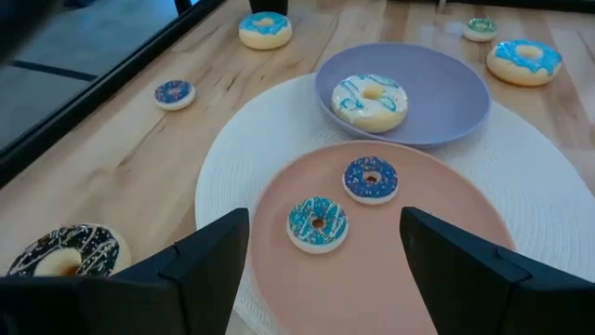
Tell me: the spot at x=75, y=292 or the spot at x=168, y=103, which is nearer the camera?
spot at x=75, y=292

Tell me: the spot at x=144, y=33 or the spot at x=300, y=89, which is nearer the camera?
spot at x=300, y=89

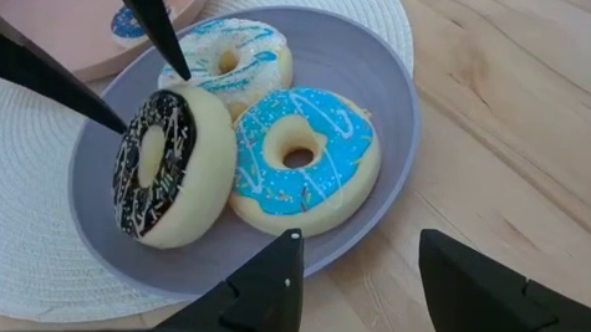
Tell me: the spot at x=392, y=185 or the spot at x=540, y=121, which is nearer the camera?
spot at x=392, y=185

Tell me: the spot at x=508, y=80 or the spot at x=152, y=190, which is nearer the camera?
spot at x=152, y=190

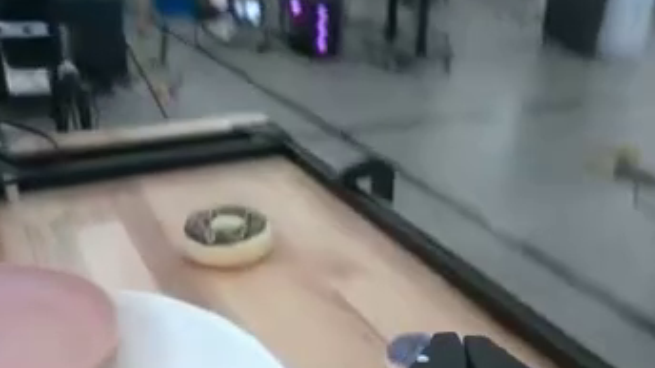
Tell me: the spot at x=471, y=313 or the spot at x=227, y=48, which is nearer the camera?
spot at x=471, y=313

Tell me: the spot at x=558, y=225 or the spot at x=223, y=140, which is nearer the camera?
spot at x=223, y=140

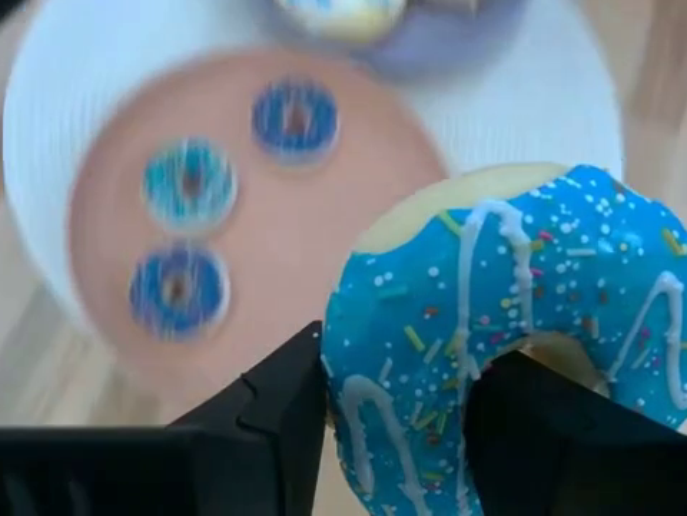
Tell me: the spot at x=98, y=257 or the spot at x=558, y=119, which is nearer the camera?
spot at x=98, y=257

Tell me: the spot at x=59, y=440 or the spot at x=27, y=277, which is nearer the camera?
spot at x=59, y=440

